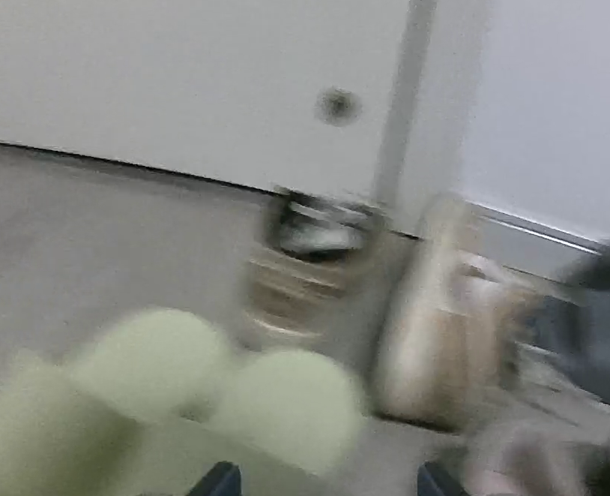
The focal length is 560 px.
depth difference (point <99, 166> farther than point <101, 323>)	11.7 in.
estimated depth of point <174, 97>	25.3 in.
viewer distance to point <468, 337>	13.6 in.
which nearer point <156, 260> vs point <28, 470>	Point <28, 470>.
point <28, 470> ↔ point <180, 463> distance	3.4 in.
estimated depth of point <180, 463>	9.6 in.
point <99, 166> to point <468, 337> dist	22.9 in.
